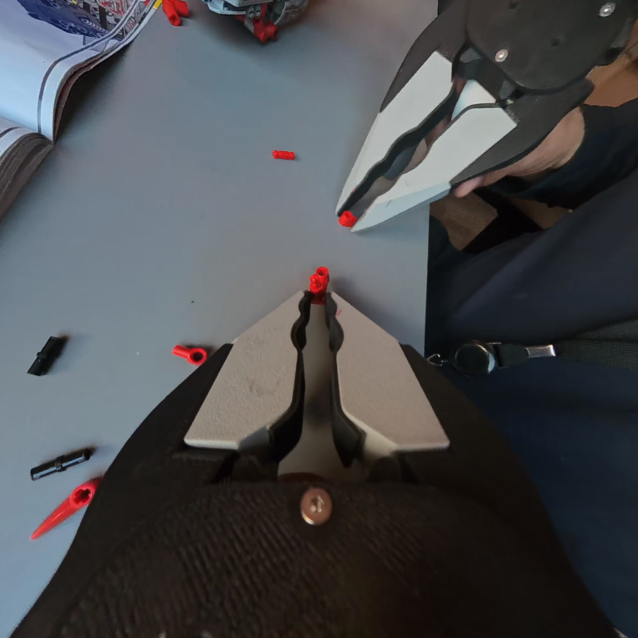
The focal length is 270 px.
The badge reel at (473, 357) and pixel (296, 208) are 6.6 in apart.
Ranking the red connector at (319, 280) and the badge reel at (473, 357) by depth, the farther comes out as the badge reel.
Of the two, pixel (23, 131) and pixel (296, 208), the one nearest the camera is pixel (23, 131).
